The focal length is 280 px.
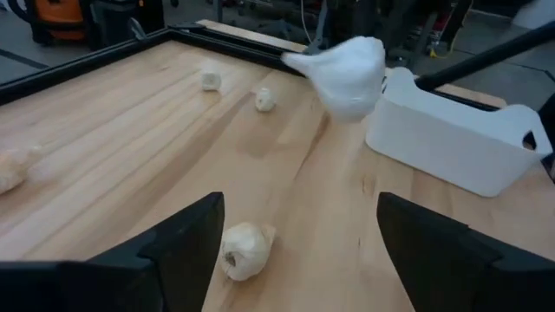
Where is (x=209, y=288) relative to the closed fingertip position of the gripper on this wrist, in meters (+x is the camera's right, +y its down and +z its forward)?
(-0.066, 0.084, 0.113)

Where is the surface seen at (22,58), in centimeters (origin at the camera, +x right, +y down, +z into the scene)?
(-190.3, -74.3, 206.4)

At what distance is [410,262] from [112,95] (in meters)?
0.454

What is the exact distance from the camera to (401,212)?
88 millimetres

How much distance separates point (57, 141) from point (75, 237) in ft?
0.485

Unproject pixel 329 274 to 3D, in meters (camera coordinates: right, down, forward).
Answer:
(0.043, 0.101, 0.245)

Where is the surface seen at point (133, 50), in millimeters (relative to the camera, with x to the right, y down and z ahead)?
(-276, -205, 529)

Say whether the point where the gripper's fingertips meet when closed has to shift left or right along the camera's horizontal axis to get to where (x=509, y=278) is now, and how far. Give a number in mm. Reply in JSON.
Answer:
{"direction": "right", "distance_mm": 33}

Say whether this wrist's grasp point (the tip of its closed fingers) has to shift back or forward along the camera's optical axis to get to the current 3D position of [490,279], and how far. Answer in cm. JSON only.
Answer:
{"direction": "back", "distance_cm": 5.3}

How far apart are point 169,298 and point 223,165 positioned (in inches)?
10.60

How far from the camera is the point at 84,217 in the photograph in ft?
0.834

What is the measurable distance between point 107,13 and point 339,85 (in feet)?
7.531

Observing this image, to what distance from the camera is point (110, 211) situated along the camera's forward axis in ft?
0.865

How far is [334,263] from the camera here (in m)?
0.255

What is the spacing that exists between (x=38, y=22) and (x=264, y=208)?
2880 mm

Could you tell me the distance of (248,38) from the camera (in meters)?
0.672

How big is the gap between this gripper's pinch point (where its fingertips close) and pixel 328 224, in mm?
189

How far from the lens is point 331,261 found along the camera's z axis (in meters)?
0.255

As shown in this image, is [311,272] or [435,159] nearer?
[311,272]

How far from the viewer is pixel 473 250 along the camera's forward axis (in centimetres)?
6.3

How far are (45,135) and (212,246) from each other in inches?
13.97

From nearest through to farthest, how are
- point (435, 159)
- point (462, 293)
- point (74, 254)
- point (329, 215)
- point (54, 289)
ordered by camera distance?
point (54, 289), point (462, 293), point (74, 254), point (329, 215), point (435, 159)

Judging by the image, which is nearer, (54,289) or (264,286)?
(54,289)

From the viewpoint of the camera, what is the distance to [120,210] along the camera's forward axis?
0.266 meters

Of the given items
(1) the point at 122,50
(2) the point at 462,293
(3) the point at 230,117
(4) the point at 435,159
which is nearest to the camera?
(2) the point at 462,293

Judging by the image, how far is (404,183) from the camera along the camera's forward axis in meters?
0.353

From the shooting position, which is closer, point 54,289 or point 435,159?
point 54,289
